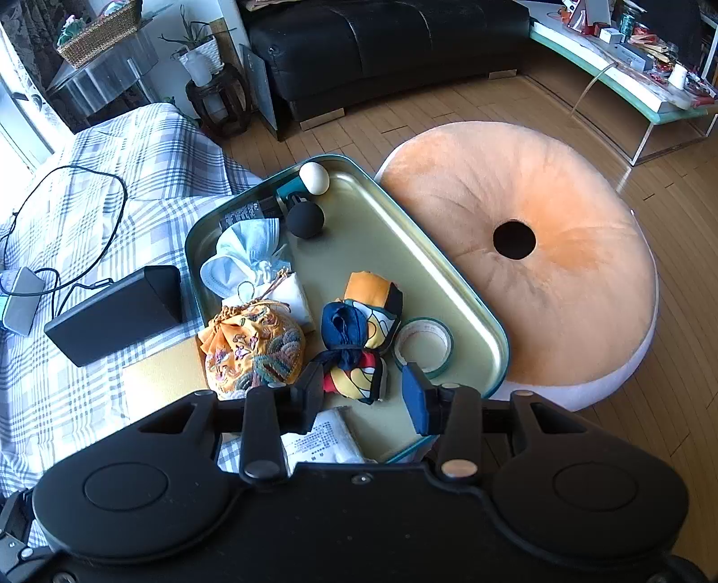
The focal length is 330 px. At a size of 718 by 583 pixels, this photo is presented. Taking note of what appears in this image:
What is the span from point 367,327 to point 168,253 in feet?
0.855

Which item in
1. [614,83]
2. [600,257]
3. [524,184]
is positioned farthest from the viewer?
[614,83]

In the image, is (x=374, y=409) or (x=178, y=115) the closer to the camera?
(x=374, y=409)

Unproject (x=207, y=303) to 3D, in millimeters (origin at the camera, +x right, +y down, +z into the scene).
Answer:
(-151, 11, 305)

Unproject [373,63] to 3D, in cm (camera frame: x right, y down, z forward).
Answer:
(3.5, -71.9, 87.7)

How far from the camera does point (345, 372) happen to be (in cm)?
23.5

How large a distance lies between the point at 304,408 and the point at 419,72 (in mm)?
1210

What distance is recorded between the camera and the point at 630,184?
80.2 cm

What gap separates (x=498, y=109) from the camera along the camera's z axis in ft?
3.309

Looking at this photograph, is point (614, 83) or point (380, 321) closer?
point (380, 321)

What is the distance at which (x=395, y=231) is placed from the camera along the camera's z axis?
0.329 metres

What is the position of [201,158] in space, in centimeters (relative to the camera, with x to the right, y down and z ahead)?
(-28.0, -23.5, 50.6)

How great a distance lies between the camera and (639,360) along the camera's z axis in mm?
236

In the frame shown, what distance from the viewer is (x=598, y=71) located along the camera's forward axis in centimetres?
73.2

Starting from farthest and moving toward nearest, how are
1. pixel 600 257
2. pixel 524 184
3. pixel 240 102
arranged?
pixel 240 102 → pixel 524 184 → pixel 600 257

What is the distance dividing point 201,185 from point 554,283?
481 millimetres

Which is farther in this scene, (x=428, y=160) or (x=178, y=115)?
(x=178, y=115)

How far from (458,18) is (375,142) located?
55.2 centimetres

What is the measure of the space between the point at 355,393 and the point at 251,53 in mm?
1087

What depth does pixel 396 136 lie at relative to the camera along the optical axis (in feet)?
3.201

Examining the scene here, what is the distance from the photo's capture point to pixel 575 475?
0.047 m

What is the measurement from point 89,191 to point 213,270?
1.316ft

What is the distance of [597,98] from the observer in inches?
39.15
